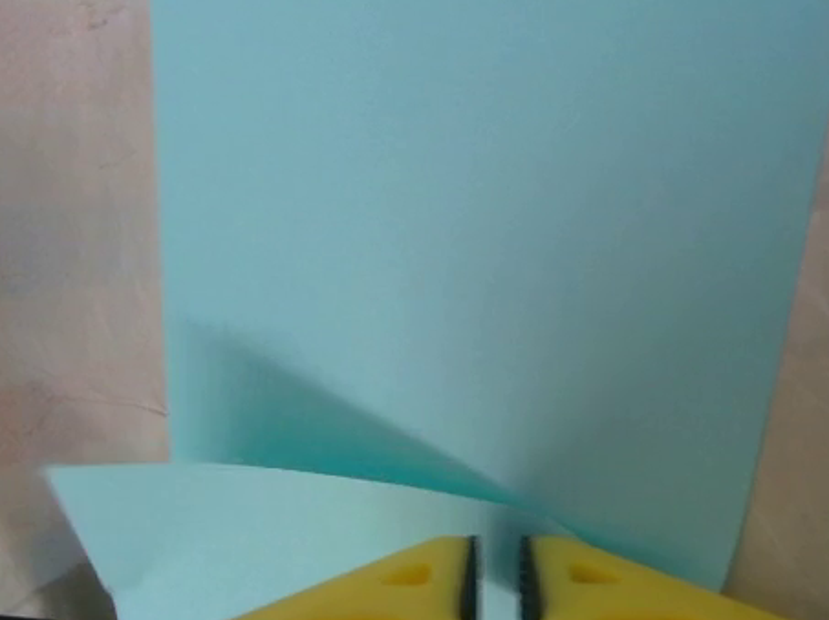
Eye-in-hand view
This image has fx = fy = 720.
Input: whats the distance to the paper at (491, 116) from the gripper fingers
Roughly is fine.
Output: roughly 58mm
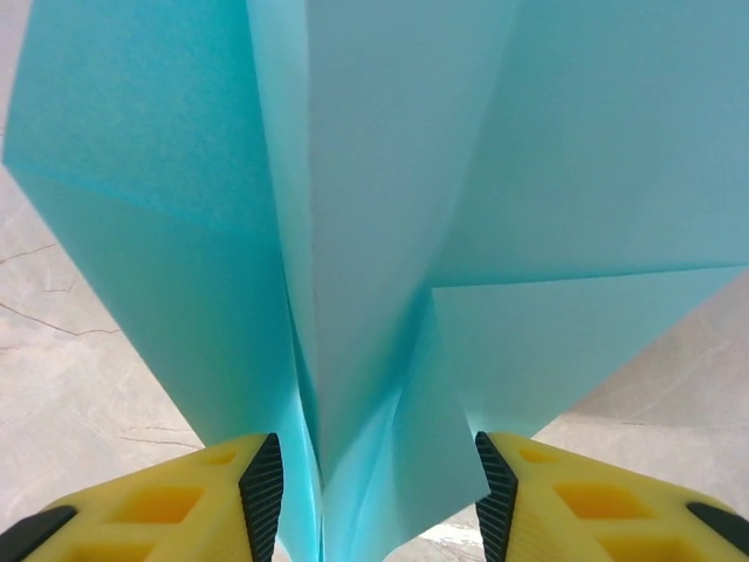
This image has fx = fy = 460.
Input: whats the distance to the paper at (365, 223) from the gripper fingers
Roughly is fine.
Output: roughly 47mm
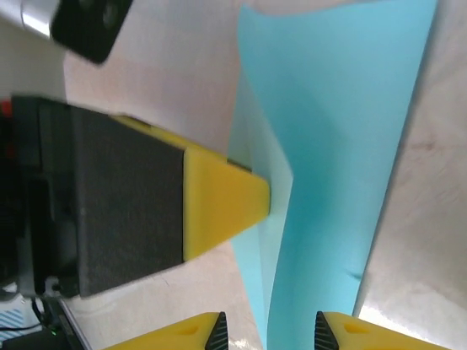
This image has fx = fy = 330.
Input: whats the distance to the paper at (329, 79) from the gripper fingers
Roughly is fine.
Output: roughly 97mm
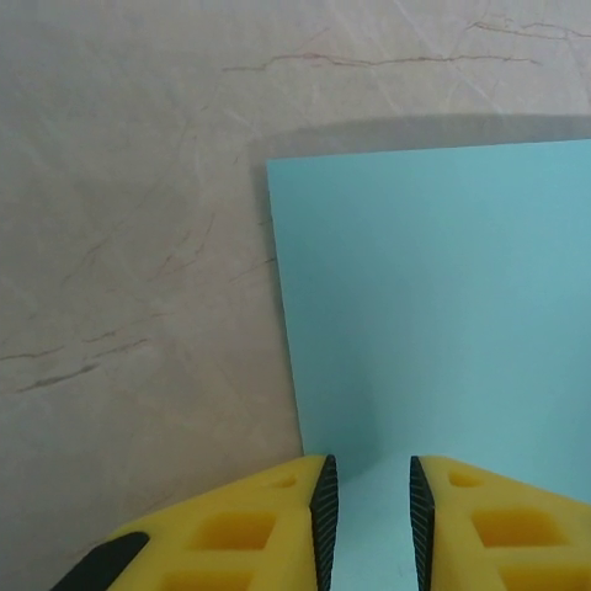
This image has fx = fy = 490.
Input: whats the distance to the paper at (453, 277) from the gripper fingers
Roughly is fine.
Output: roughly 44mm
